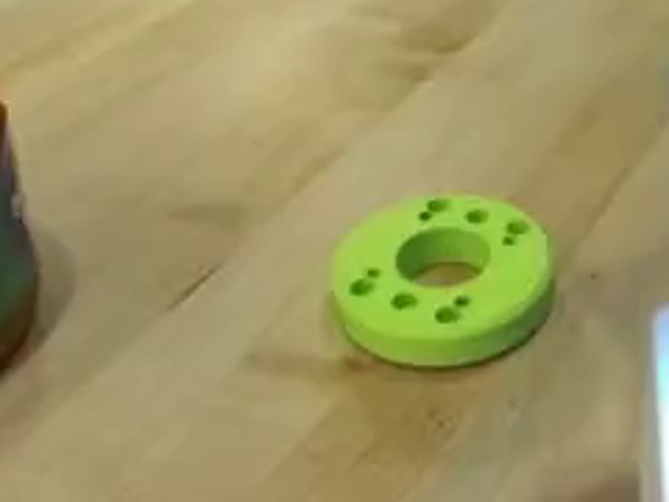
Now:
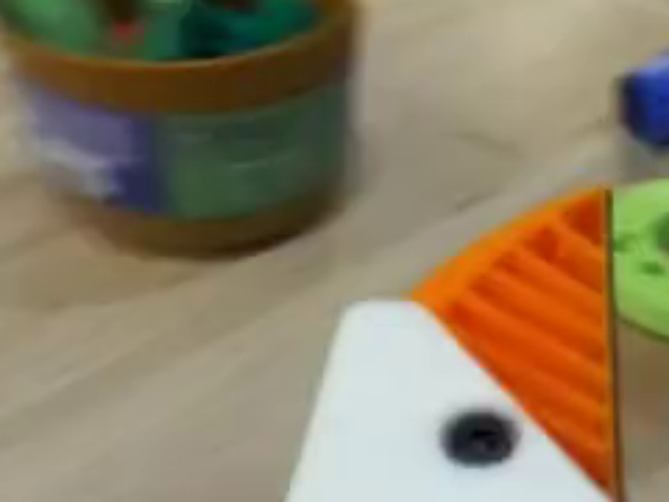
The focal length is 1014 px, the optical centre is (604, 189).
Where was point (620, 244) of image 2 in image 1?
[365, 285]
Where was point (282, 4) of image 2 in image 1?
out of view
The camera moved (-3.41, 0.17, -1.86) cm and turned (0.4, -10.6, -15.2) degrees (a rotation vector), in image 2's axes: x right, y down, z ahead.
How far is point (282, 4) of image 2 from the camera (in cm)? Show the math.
Same point in image 1: out of view, so can't triangulate
Estimated depth ≈ 42.9 cm
